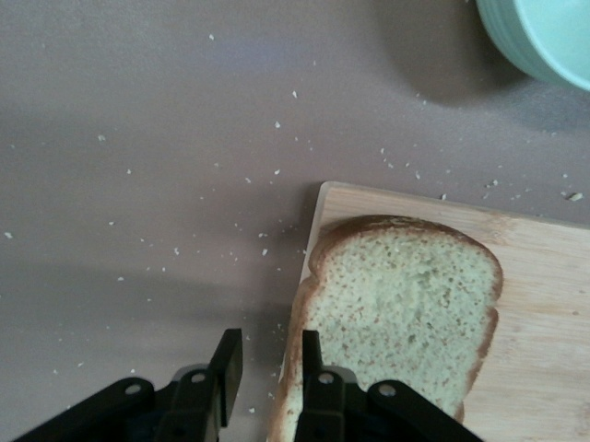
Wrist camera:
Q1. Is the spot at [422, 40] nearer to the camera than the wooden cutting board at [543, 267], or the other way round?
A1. the spot at [422, 40]

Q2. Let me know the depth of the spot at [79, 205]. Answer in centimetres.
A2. around 18.1 cm

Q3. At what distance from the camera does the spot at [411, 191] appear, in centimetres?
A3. around 19.8 cm

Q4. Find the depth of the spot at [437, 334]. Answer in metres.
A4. around 0.188 m

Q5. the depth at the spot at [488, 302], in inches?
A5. around 7.3 in

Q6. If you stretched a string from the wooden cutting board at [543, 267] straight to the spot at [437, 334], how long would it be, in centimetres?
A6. around 7.7 cm

